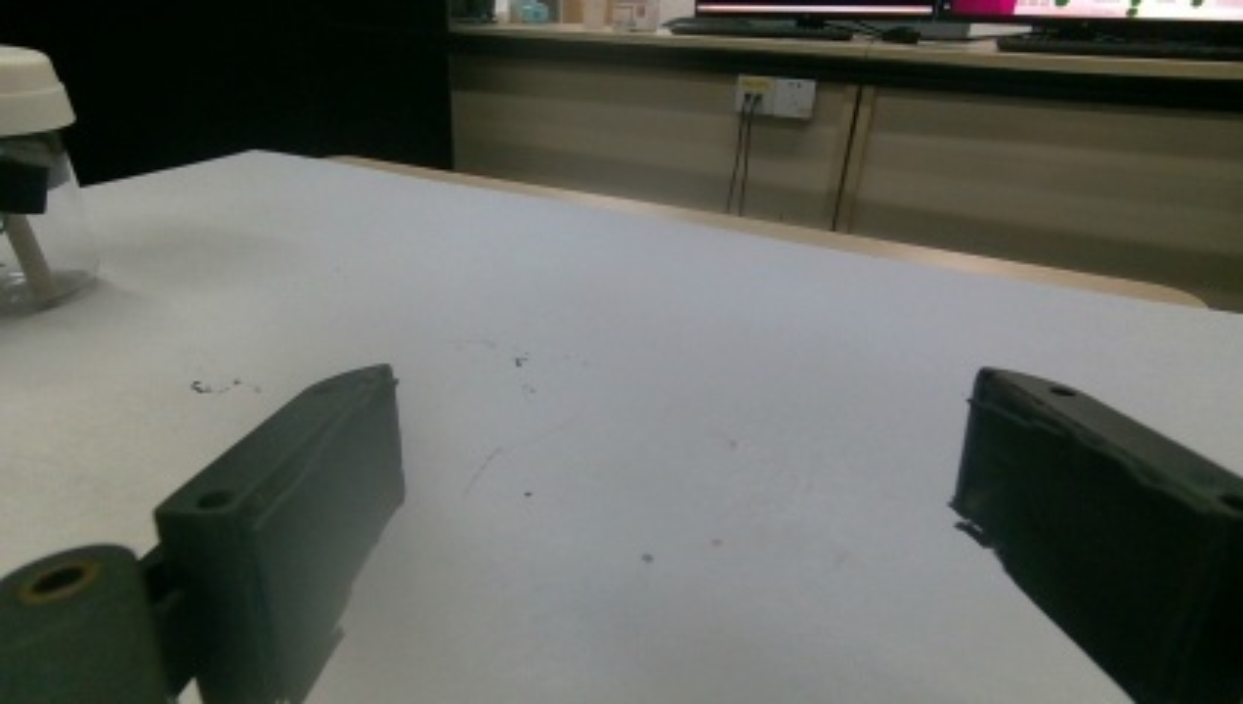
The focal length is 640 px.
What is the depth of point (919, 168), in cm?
138.8
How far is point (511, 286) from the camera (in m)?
0.36
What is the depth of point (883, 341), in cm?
30.8
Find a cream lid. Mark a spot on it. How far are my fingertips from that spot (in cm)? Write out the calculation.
Where the fingertips would meet: pixel (671, 388), depth: about 11.2 cm
Cream lid: pixel (36, 110), depth: about 28.9 cm
Forward = object depth - fingertip depth = 28.9 - 11.2 = 17.7 cm
Right of the fingertips: about -27.5 cm
Down from the fingertips: about -11.6 cm
Total distance = sqrt(forward^2 + right^2 + down^2) = sqrt(17.7^2 + (-27.5)^2 + (-11.6)^2) = 34.7 cm
